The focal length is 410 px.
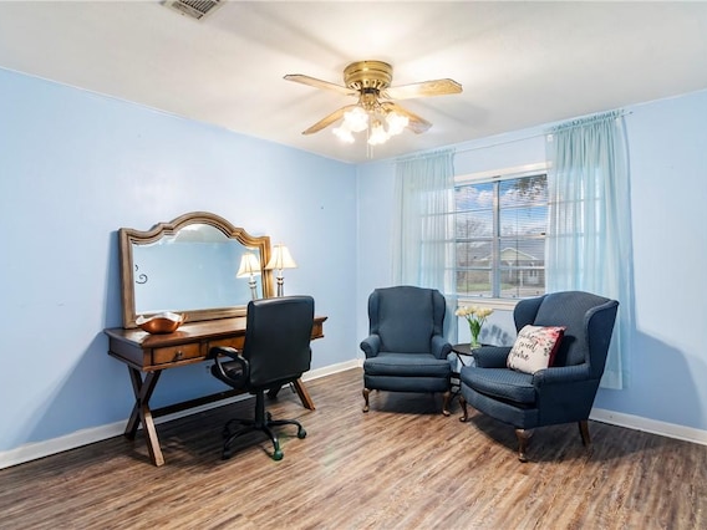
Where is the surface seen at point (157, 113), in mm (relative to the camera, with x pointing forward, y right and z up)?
(3236, -1574, 1213)

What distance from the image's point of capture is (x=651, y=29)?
2.17m

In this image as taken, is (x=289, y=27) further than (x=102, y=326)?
No

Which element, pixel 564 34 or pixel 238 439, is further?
pixel 238 439

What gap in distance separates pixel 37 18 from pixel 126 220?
1413 mm

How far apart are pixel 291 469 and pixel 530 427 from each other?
1.55 meters

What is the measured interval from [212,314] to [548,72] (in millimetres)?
3096

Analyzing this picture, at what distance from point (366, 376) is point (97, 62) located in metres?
2.96

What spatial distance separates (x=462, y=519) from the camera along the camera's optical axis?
2081 millimetres

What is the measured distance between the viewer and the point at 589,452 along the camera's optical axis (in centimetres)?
280

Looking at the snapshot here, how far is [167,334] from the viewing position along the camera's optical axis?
2791 millimetres

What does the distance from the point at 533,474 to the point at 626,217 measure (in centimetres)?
209

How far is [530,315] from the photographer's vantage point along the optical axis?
3.42 meters

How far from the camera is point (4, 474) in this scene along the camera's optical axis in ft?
8.02

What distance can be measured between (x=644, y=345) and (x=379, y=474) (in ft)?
7.49

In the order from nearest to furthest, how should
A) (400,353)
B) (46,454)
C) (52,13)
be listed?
(52,13) < (46,454) < (400,353)

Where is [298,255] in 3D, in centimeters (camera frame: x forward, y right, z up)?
(434, -59, 10)

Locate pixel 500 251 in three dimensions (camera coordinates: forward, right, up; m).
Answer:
(4.08, 1.46, 0.13)

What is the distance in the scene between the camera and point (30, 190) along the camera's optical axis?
8.63 feet

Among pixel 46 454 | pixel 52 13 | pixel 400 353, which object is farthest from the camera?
pixel 400 353

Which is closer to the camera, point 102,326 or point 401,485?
point 401,485

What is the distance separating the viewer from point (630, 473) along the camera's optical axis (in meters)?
2.53

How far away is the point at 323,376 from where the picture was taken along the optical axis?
4.56m
